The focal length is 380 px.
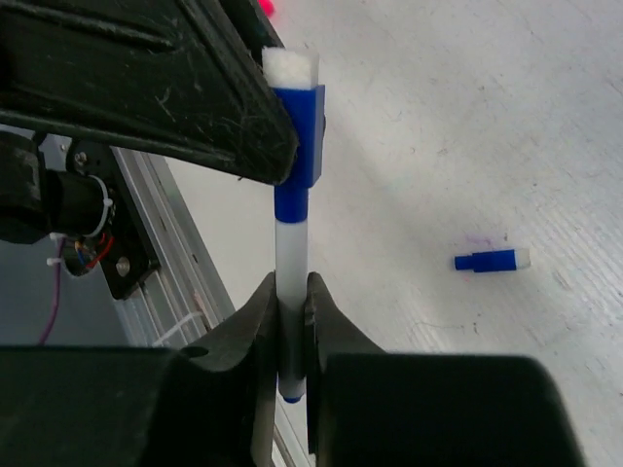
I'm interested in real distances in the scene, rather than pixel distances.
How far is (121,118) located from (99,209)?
13.54 inches

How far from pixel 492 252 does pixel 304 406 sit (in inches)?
6.82

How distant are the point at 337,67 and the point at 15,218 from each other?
11.21 inches

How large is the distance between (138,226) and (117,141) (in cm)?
32.7

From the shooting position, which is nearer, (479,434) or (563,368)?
(479,434)

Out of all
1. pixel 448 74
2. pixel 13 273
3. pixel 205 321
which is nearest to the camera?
pixel 448 74

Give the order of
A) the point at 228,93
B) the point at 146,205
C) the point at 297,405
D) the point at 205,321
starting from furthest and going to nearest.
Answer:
the point at 146,205
the point at 205,321
the point at 297,405
the point at 228,93

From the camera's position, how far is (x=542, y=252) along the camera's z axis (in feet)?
0.704

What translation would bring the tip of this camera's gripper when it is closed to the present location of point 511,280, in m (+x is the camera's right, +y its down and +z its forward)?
(0.123, 0.008, 0.072)

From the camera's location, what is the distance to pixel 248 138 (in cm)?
8.4

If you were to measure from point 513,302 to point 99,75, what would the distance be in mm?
226

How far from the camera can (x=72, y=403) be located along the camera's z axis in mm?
31

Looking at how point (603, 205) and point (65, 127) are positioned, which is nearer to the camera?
point (65, 127)

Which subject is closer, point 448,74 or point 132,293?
point 448,74

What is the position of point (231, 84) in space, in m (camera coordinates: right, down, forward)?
(-0.017, -0.032, 0.079)

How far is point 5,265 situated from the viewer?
52.6 cm

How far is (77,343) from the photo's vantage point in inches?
16.99

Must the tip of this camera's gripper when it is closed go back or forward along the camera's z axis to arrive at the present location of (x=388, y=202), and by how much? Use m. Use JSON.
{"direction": "forward", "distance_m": 0.112}

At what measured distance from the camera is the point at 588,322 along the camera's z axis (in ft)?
0.662

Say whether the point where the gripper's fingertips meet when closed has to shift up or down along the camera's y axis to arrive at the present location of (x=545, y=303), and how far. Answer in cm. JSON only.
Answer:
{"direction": "down", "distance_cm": 1.9}

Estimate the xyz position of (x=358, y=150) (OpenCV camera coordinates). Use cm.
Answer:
(3.4, -6.4, 27.5)

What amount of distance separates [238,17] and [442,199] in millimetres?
185

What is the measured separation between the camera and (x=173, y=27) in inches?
3.01

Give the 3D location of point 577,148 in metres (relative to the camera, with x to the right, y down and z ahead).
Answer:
(0.148, -0.051, 0.209)

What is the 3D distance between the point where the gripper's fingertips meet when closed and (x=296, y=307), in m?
0.036

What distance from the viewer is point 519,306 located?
0.218 metres

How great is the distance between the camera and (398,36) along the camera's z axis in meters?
0.266
